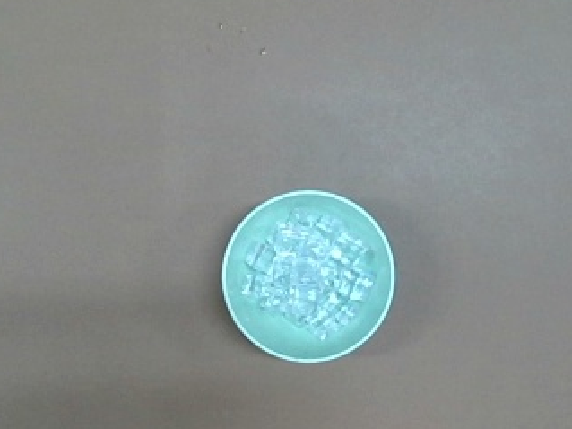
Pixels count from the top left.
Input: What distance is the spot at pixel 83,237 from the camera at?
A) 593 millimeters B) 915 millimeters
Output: A
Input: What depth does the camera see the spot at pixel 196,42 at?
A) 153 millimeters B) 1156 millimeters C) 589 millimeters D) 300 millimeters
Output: C
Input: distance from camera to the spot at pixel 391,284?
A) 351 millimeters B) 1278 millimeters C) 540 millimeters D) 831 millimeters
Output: C
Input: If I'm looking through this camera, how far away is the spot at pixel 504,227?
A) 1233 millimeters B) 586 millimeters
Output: B
